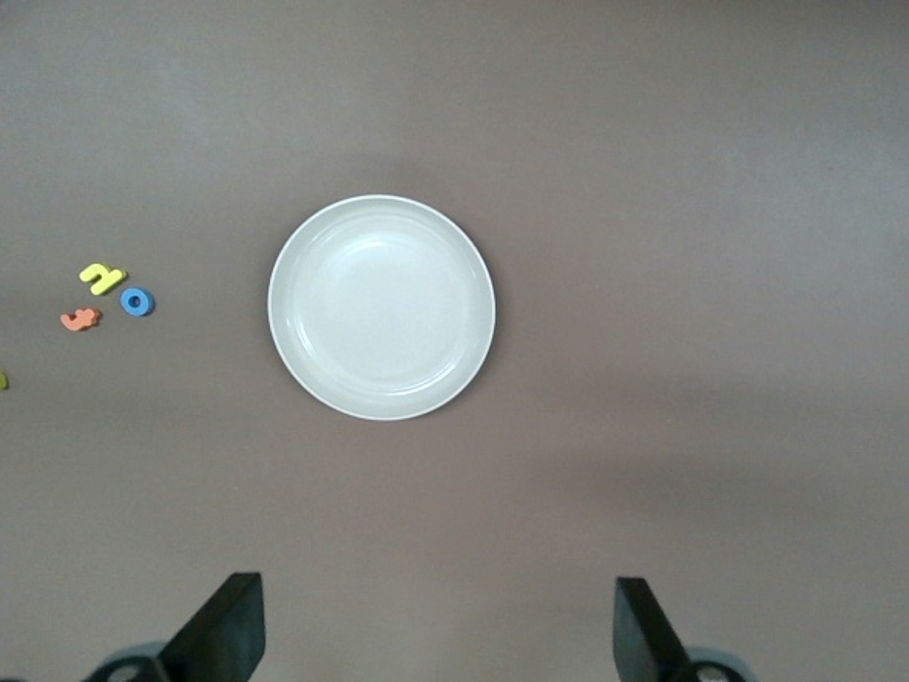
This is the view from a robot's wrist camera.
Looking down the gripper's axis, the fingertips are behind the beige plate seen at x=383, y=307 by 15.4 in.
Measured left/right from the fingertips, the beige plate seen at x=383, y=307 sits 3.0 in to the left.
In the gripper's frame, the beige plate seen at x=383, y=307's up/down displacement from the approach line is 2.9 in up.
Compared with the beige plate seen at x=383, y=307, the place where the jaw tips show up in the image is lower.
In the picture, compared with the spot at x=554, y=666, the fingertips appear higher.
